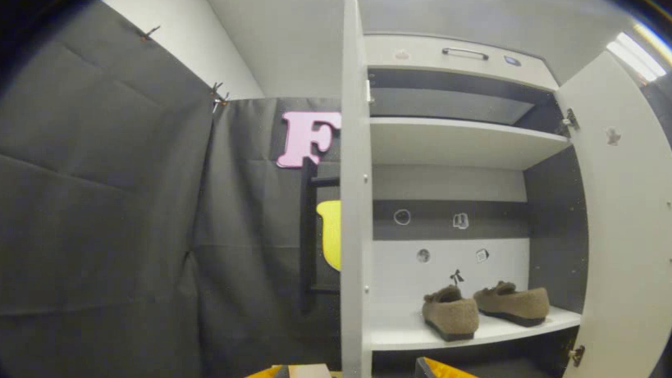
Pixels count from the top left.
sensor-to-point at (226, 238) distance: 954 mm
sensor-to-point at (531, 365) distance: 375 mm
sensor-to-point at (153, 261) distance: 698 mm
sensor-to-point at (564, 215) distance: 473 mm
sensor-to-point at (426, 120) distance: 527 mm
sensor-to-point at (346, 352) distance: 155 mm
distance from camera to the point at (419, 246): 680 mm
